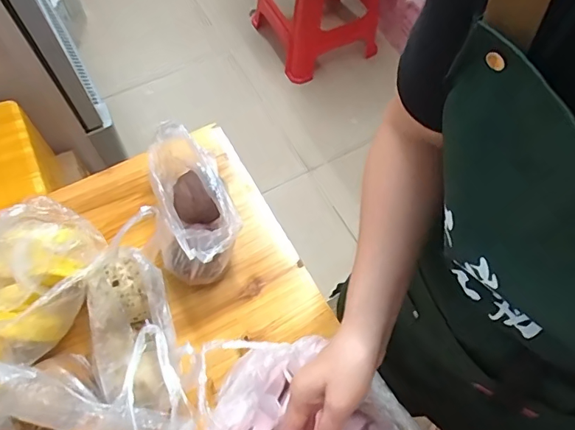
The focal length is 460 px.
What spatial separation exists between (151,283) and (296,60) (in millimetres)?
1352

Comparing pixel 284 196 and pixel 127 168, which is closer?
pixel 127 168

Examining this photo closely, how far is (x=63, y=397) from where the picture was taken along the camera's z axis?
0.443 meters

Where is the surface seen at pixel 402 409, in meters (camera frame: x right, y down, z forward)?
(0.114, 0.194, 0.459)

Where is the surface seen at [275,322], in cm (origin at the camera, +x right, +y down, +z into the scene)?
(-1.6, 14.3, 61.6)

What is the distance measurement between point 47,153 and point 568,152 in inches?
43.95

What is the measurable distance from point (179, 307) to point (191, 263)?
0.223 ft

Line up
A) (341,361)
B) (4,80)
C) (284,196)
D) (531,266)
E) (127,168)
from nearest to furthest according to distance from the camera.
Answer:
1. (531,266)
2. (341,361)
3. (127,168)
4. (4,80)
5. (284,196)

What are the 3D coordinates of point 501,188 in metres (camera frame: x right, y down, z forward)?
(0.134, -0.016, 0.288)

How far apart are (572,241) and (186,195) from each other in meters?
0.476

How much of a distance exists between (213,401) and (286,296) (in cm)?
16.3

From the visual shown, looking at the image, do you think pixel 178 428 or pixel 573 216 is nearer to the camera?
pixel 573 216

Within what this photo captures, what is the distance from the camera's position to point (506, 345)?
438 mm

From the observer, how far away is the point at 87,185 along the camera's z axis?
0.671 meters

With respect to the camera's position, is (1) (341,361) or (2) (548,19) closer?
(2) (548,19)

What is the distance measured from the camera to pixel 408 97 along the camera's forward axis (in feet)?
1.301

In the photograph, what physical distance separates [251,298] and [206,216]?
129 millimetres

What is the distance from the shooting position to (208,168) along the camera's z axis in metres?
0.596

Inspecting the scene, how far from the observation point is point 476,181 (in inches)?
12.15

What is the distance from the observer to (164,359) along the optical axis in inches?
16.72

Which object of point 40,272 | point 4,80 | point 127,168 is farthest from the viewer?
point 4,80

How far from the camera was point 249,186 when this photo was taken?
2.272 feet

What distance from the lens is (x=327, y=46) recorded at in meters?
1.673
